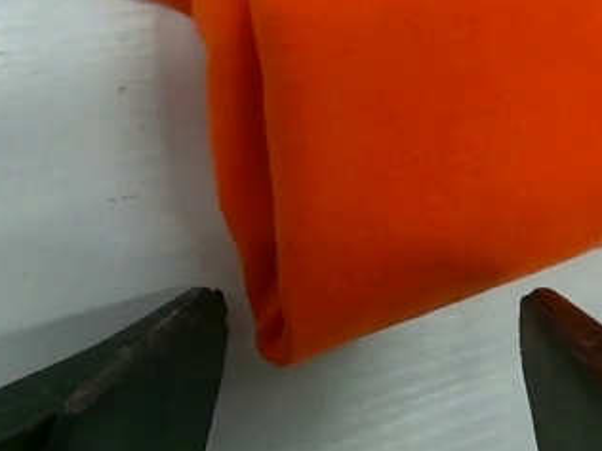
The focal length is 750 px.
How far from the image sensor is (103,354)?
0.360ft

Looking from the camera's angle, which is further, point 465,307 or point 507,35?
point 465,307

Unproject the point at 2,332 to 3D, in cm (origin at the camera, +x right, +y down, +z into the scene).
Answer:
(-5.3, 1.9, 14.2)

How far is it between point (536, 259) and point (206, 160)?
0.070 meters

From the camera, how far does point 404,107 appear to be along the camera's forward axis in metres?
0.131

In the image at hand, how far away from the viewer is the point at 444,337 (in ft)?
0.571

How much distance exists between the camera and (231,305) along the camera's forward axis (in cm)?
15.5

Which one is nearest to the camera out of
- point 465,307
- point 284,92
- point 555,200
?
point 284,92

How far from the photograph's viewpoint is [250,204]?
136 millimetres

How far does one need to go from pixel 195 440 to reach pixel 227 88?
6.4cm

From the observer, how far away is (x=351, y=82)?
0.128 m

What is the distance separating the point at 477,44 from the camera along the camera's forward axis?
136mm

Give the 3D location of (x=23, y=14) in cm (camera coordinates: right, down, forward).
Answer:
(-4.8, -3.7, 13.5)

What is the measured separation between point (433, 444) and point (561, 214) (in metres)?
0.066

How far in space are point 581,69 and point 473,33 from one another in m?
0.026

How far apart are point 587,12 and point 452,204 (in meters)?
0.050

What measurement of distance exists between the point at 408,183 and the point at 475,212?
15 mm

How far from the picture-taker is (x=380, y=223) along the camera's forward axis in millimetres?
131

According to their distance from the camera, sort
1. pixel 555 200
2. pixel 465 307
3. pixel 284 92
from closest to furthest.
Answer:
pixel 284 92 → pixel 555 200 → pixel 465 307

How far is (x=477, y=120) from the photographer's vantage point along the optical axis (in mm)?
137

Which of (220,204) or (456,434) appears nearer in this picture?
(220,204)

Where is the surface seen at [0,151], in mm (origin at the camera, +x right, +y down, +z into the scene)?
(-52, -13, 137)
